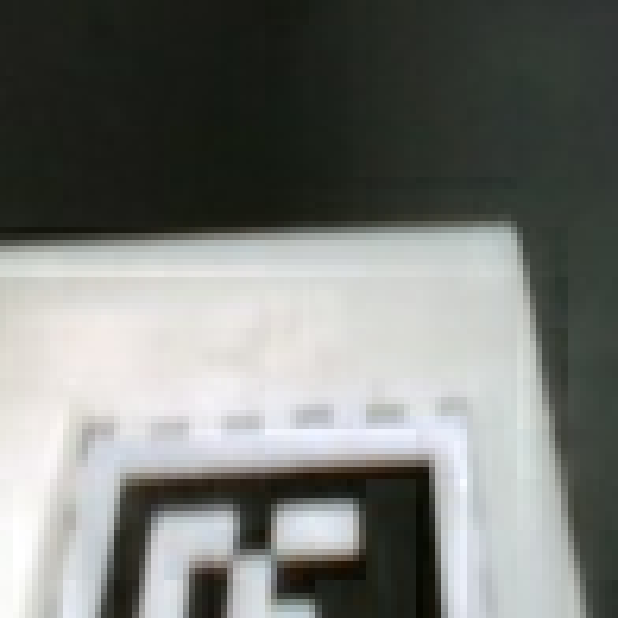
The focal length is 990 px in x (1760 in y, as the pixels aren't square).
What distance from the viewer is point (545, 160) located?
0.133 metres

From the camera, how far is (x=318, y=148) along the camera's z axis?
0.437 ft

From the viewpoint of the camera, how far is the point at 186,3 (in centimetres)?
12.8

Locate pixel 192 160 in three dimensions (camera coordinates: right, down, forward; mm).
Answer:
(-16, -11, 134)

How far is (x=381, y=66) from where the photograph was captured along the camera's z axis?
5.11 inches

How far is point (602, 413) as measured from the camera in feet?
0.472

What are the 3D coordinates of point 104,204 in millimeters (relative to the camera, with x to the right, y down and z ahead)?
(-28, -8, 137)

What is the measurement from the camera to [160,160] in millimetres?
134

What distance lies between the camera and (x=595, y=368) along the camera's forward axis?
14.2 cm

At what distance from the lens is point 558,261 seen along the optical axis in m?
0.137

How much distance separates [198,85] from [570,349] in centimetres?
5.7

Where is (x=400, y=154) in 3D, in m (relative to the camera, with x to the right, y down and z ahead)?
(0.012, -0.012, 0.133)

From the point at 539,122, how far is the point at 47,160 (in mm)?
66

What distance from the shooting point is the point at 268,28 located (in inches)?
5.07
